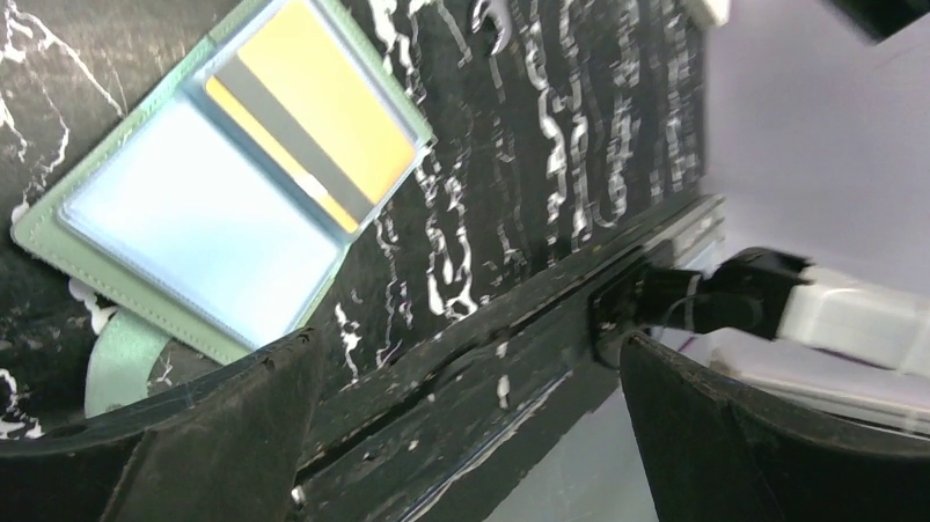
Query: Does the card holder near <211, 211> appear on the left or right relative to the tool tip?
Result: To bring the tool in line with the card holder near <211, 211>, nudge it left.
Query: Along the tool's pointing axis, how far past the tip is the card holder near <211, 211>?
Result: The approach-axis offset between the TCP and the card holder near <211, 211> is 6.0 centimetres.
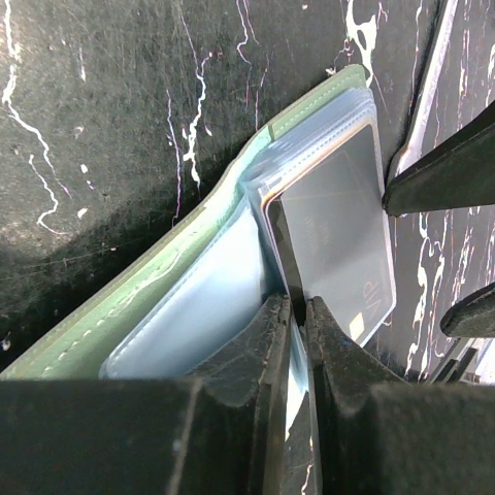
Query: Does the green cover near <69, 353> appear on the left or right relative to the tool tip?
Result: To bring the tool in line with the green cover, nudge it left.
